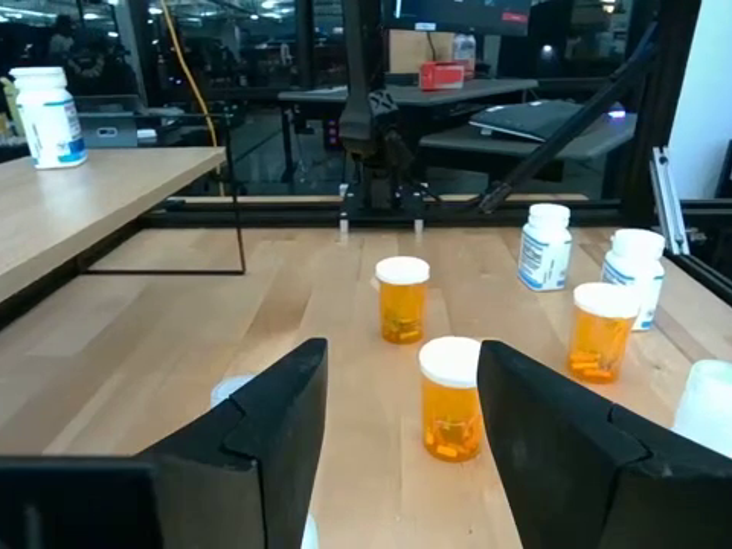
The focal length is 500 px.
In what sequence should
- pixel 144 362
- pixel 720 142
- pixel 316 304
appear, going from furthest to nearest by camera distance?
pixel 720 142 > pixel 316 304 > pixel 144 362

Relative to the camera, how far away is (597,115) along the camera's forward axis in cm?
67.7

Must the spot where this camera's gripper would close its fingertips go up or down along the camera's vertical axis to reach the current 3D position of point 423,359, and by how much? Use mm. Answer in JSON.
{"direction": "down", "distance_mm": 31}

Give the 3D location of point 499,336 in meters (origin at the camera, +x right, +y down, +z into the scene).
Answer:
(0.121, 0.056, 0.448)

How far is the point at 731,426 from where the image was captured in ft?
0.923

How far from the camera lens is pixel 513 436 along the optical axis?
0.281ft

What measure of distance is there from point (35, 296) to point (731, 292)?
73.8 centimetres

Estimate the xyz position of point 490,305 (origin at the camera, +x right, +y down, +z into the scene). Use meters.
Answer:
(0.126, 0.032, 0.505)

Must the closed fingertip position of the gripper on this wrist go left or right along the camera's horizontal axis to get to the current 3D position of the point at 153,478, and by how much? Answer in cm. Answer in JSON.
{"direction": "left", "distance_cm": 2.4}

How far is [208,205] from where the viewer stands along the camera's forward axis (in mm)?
788

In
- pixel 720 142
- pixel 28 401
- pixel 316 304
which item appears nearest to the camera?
pixel 28 401

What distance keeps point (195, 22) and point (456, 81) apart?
2282 mm

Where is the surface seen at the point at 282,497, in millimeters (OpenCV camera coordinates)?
(-12, 32, 70)

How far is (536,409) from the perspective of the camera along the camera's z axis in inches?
3.02

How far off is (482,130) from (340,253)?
0.588 m

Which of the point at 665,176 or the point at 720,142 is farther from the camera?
the point at 720,142

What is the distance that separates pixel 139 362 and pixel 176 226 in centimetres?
37.7

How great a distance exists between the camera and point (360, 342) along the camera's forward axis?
443 millimetres

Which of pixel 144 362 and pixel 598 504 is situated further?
pixel 144 362

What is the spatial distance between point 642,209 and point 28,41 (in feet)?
9.980

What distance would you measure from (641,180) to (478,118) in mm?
470

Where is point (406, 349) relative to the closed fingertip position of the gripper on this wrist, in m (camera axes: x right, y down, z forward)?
(0.026, 0.046, 0.322)

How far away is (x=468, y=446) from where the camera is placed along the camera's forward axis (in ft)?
1.008

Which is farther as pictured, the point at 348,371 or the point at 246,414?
the point at 348,371

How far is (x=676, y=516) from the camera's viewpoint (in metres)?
0.048

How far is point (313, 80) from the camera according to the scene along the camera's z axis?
1.362 metres

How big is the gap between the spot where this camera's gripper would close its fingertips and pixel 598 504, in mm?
53
